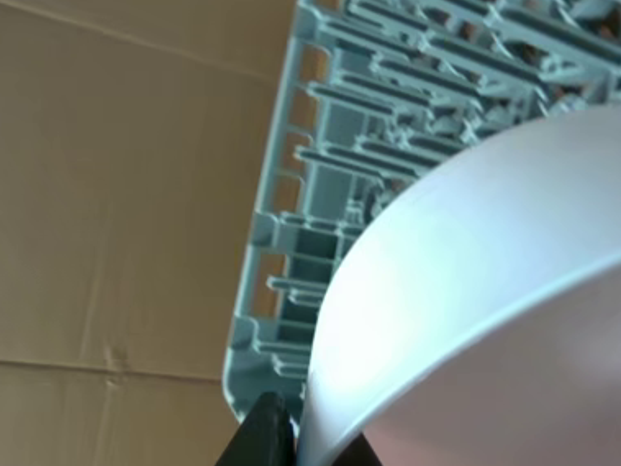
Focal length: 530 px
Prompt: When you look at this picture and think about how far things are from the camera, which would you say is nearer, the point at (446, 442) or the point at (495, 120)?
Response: The point at (446, 442).

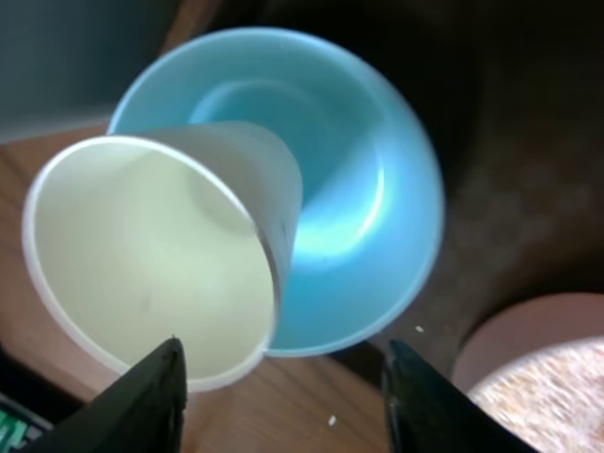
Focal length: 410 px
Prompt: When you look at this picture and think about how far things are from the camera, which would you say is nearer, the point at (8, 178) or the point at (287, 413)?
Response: The point at (8, 178).

